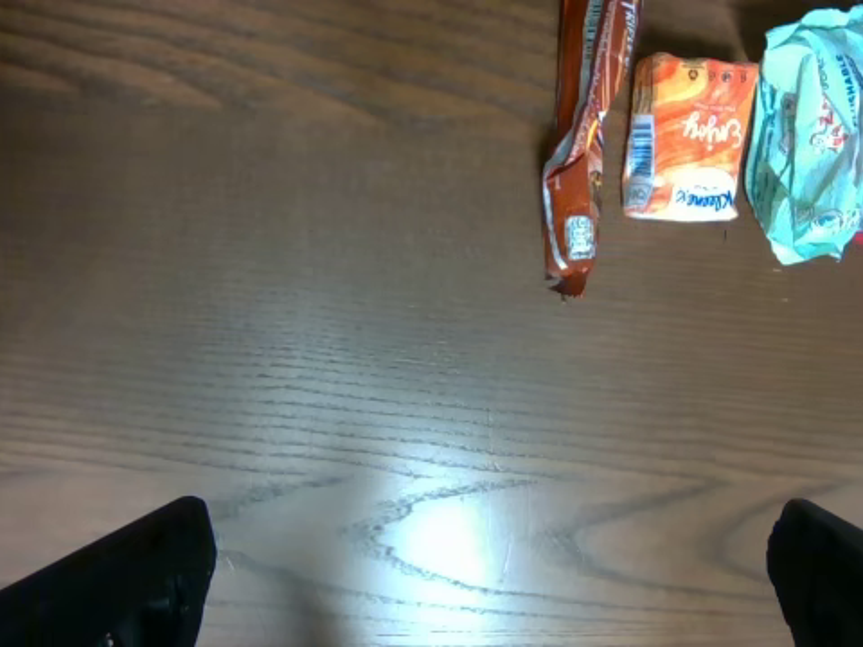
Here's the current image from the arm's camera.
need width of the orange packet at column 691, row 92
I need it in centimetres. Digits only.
5.4

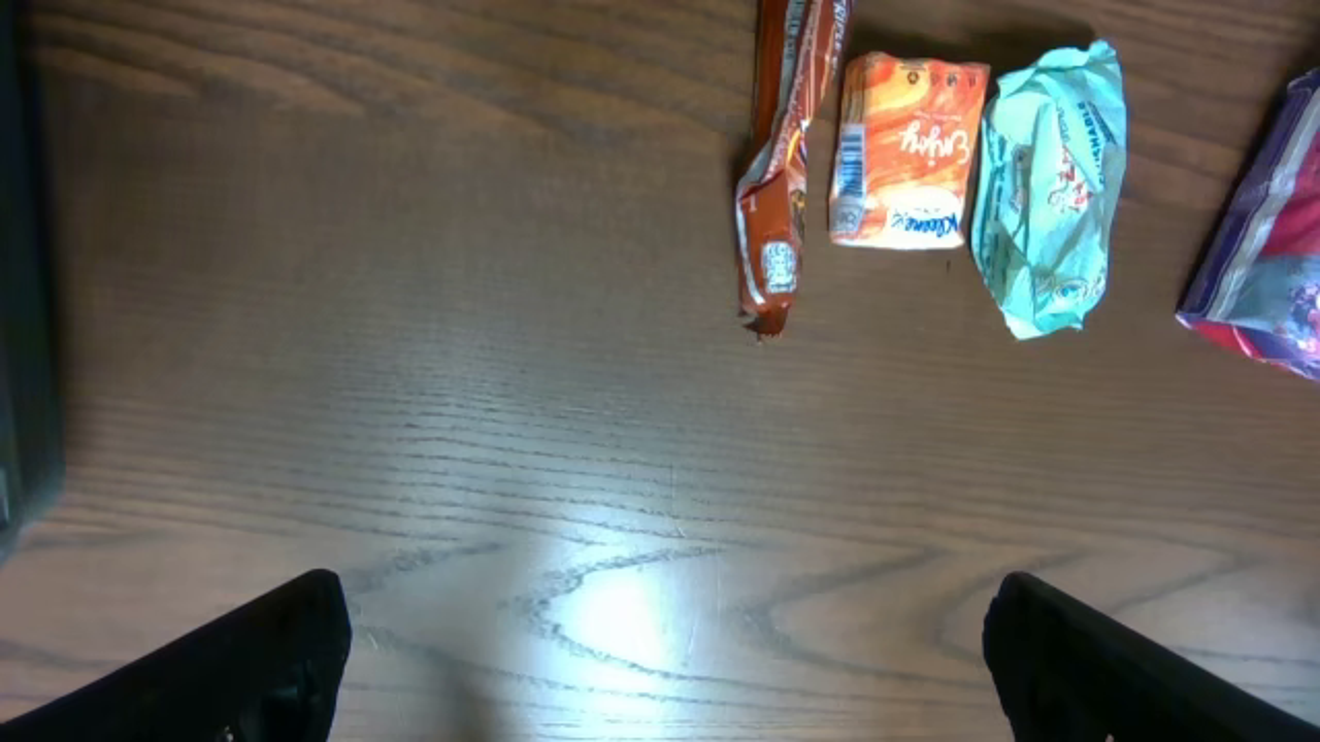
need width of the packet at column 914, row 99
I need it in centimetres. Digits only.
5.2

